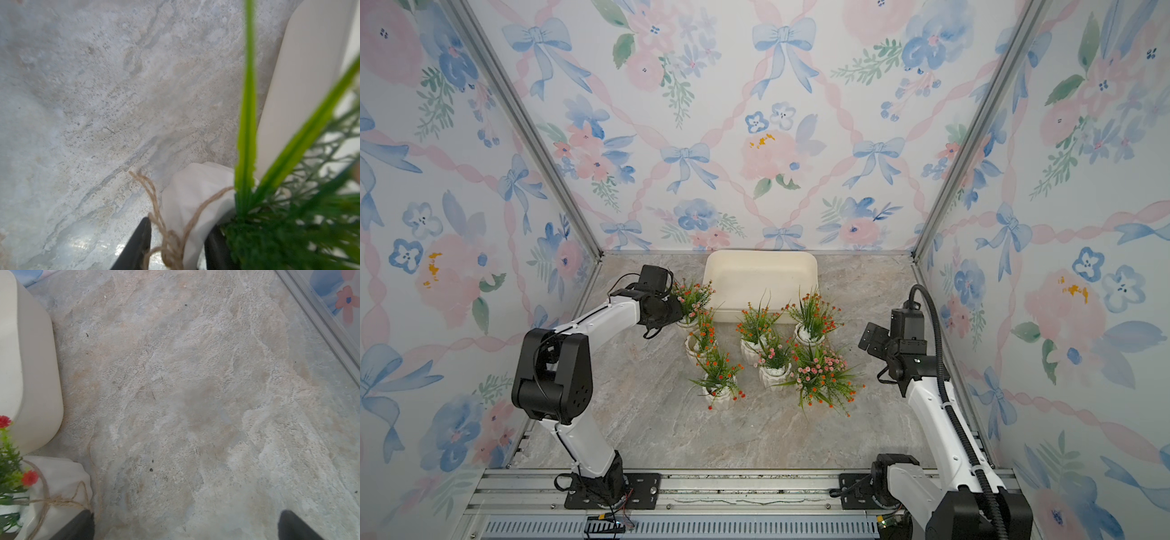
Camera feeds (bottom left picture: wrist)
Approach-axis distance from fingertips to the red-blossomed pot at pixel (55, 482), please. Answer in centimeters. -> 9.6
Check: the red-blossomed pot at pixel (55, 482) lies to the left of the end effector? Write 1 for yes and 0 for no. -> 1
